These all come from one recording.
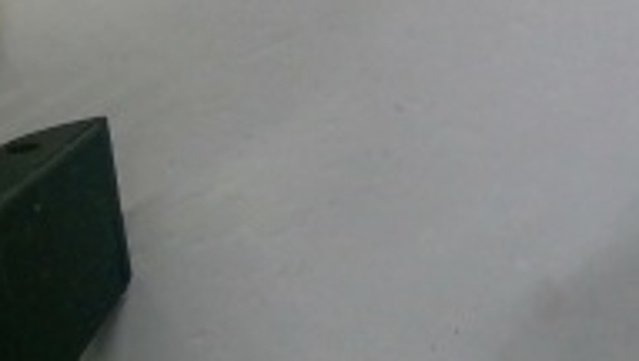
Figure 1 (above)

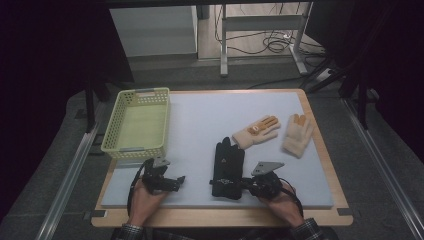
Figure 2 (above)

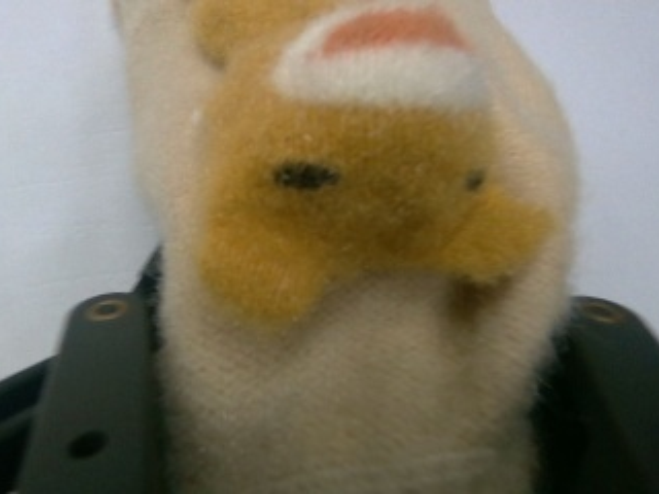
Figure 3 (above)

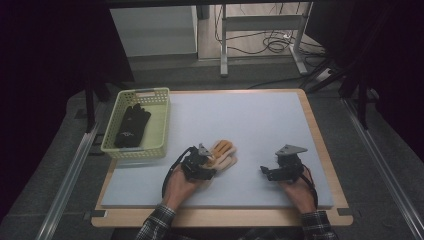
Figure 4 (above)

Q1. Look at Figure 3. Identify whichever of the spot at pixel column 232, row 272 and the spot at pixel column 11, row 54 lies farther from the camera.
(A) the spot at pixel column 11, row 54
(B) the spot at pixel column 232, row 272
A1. (A) the spot at pixel column 11, row 54

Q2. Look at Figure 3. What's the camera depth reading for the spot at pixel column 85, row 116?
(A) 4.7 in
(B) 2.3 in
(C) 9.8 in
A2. (A) 4.7 in

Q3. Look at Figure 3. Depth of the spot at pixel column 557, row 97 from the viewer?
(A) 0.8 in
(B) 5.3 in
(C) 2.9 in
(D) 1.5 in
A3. (B) 5.3 in

